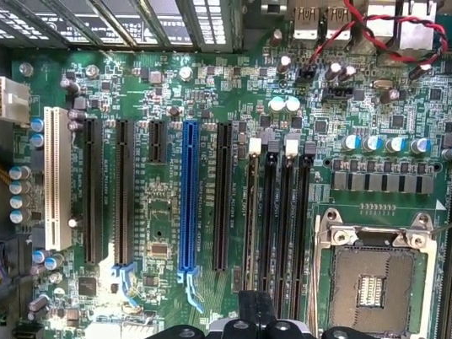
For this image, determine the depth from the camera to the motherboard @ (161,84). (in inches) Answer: 7.8 inches.
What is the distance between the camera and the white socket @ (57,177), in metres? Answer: 0.193 metres.
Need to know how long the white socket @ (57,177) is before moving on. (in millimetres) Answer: 84 millimetres.
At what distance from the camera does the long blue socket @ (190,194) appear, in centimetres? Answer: 19.9 centimetres.
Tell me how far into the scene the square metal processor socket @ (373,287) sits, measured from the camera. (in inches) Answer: 8.1 inches.
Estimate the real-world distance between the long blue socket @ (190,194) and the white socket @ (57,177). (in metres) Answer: 0.078 metres.
